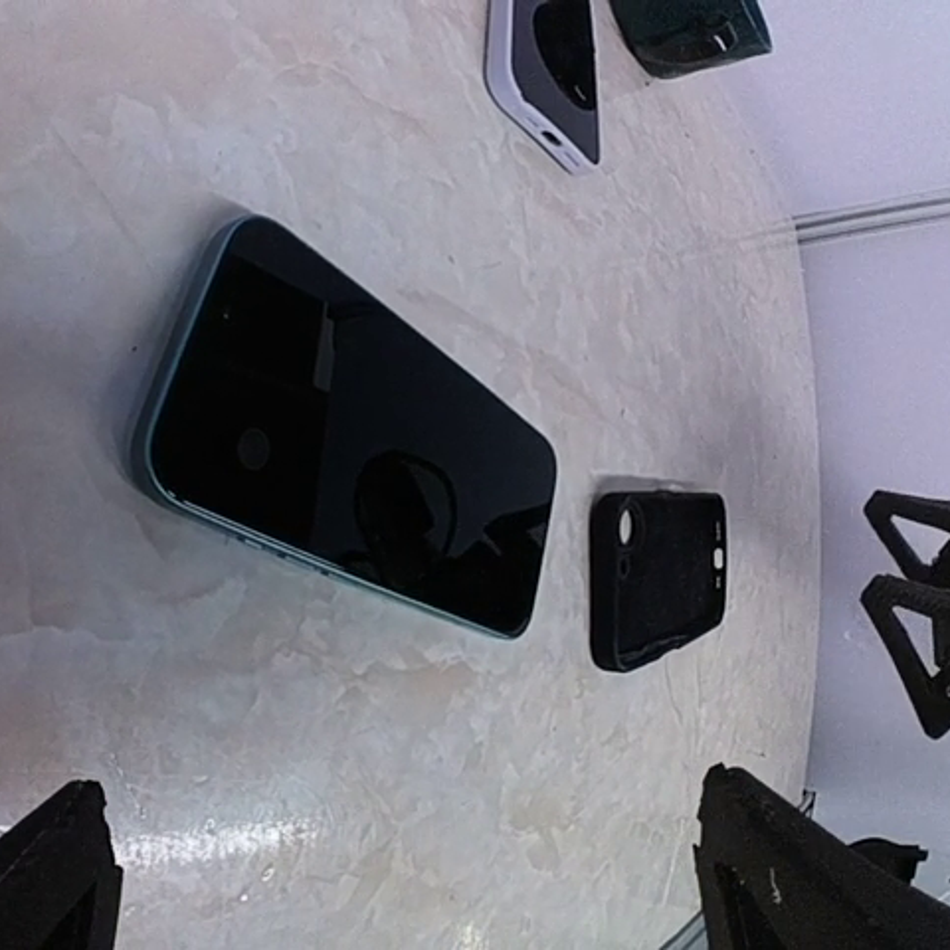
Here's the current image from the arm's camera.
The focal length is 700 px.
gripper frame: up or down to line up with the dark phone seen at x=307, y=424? Go up.
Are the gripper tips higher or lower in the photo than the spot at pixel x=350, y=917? In the photo, the gripper tips appear higher than the spot at pixel x=350, y=917.
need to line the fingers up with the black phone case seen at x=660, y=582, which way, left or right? Pretty sure it's right.
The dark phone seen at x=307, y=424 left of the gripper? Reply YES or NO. YES.
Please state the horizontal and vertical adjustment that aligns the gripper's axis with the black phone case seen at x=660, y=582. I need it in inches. It's 5.0 inches right and 3.9 inches down.
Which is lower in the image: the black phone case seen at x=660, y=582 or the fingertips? In the image, the fingertips appear lower than the black phone case seen at x=660, y=582.
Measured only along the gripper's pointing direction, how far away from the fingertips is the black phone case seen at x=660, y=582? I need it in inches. 7.9 inches forward.
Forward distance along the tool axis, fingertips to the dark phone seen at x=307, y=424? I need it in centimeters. Something like 8.8 centimeters.
